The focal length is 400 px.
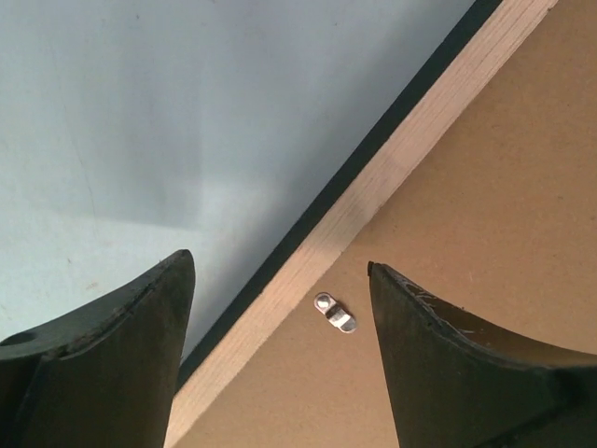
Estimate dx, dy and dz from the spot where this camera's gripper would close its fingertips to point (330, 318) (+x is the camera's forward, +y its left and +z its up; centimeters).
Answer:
(2.8, -2.1, -2.3)

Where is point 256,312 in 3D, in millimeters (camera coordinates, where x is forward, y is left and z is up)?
(157, 16, -35)

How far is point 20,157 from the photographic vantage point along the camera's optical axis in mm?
141

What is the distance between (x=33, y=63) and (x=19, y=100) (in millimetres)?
14

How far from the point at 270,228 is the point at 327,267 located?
0.093 ft

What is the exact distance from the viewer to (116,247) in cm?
15.7

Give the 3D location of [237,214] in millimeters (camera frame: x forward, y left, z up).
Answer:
(159, 25, 4)

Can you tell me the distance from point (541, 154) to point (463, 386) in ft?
0.43

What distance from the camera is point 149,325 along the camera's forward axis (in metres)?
0.10

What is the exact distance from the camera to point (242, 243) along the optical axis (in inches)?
6.46

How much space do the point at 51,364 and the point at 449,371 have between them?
0.229ft

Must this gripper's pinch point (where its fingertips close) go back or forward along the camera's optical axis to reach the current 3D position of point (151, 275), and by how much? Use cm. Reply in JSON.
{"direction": "back", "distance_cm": 3.1}

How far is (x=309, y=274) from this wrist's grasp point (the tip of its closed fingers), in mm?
13

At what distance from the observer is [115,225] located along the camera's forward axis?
154 mm

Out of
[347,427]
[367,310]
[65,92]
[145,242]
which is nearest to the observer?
[65,92]

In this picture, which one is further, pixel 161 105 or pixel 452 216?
pixel 452 216

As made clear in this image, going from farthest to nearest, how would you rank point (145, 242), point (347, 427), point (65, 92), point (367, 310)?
point (347, 427) > point (367, 310) > point (145, 242) > point (65, 92)

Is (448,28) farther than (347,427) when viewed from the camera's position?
No

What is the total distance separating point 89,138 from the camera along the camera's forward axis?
0.14 metres

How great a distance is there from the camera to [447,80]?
13.6 centimetres

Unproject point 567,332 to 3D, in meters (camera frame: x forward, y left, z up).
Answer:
(0.202, -0.134, -0.054)

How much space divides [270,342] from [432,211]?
0.09 metres

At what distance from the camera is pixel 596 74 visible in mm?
159

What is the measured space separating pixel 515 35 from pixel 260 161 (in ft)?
0.32

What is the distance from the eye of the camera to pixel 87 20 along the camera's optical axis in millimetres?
129

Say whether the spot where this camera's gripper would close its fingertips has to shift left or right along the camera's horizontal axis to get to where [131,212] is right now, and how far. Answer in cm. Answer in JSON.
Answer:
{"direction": "left", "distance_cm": 5.8}
